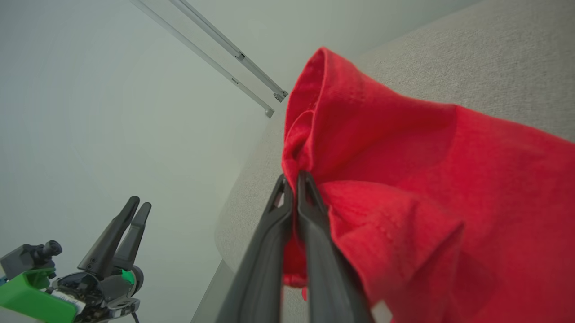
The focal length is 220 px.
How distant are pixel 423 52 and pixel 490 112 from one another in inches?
5.12

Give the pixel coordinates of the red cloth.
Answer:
[404,157]

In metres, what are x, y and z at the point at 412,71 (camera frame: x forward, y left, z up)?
(0.254, -0.148, 0.104)

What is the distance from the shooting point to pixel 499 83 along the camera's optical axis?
0.172 meters

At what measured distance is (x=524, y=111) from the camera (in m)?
0.149

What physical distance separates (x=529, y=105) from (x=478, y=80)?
0.050 metres

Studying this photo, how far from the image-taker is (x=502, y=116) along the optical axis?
0.158m

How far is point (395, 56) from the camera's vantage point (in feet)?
0.963

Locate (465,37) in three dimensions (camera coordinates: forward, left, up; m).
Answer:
(0.223, -0.189, 0.130)

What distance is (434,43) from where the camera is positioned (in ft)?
0.831

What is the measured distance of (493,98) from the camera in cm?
17.0

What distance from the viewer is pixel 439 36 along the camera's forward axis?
9.96 inches

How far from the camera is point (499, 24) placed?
0.657ft
